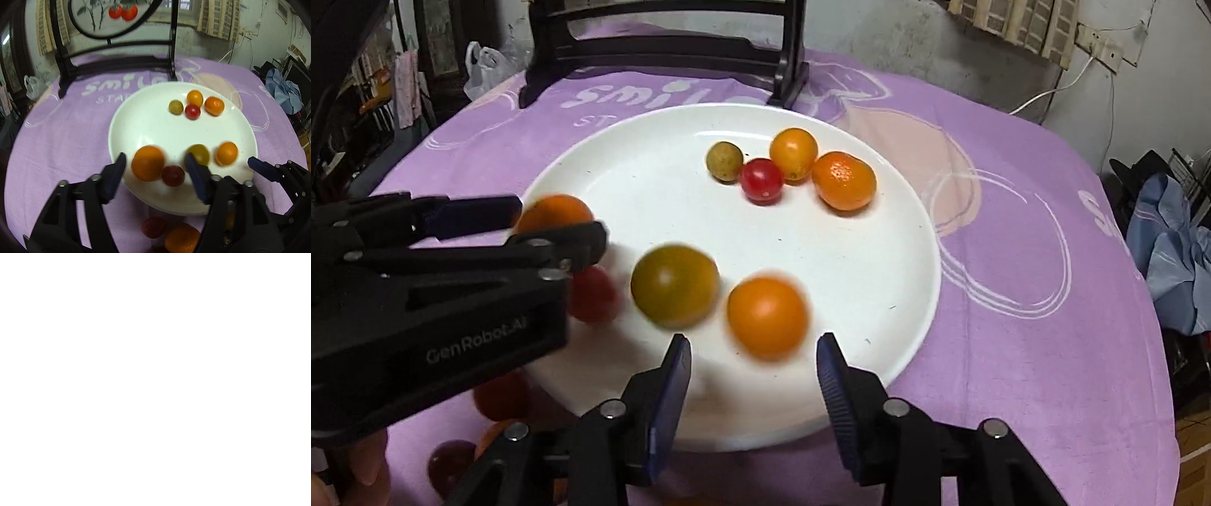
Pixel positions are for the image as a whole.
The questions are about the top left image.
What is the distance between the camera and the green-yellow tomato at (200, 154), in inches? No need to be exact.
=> roughly 6 in
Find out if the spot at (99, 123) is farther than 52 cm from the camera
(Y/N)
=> N
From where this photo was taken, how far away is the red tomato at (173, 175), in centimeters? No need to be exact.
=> roughly 13 cm
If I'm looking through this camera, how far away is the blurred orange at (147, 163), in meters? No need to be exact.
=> roughly 0.13 m
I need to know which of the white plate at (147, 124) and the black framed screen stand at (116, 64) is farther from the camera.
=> the black framed screen stand
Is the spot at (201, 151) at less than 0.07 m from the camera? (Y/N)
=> N
